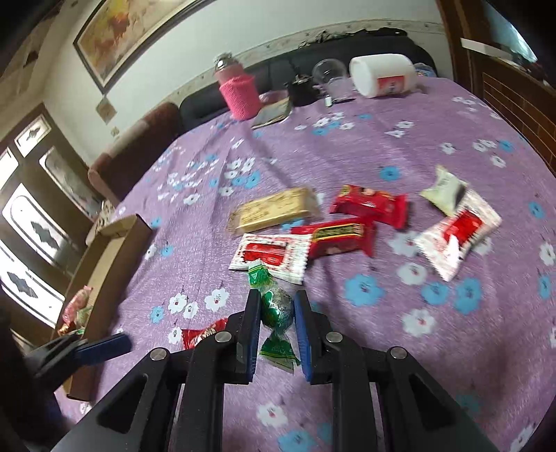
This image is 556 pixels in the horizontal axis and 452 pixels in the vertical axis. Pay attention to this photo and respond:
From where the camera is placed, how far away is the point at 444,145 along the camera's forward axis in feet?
0.561

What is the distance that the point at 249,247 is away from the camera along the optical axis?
0.183 metres

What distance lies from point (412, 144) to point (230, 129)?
0.405 metres

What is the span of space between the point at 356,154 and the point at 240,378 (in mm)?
239

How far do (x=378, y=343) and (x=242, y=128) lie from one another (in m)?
0.458

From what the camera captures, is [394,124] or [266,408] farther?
[394,124]

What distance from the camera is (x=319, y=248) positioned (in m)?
0.156

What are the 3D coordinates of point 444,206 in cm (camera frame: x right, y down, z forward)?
(13.5, -2.7, 12.8)

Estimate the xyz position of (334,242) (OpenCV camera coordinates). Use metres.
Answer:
(0.043, 0.002, 0.151)

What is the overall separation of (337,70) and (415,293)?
43.7 cm

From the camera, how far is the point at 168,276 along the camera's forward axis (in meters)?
0.221

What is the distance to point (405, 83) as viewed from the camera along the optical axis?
250mm

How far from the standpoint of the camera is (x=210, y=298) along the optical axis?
0.589 ft

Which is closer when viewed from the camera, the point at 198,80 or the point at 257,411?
the point at 257,411

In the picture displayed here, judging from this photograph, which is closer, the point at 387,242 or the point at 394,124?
the point at 387,242

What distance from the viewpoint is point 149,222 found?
32.6cm

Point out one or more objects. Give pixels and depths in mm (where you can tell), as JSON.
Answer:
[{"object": "green twist-wrapped candy", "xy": [276, 309], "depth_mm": 113}, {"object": "clear glass", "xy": [329, 74]}, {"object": "cardboard box", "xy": [104, 264], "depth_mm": 322}]

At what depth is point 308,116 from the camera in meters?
0.337
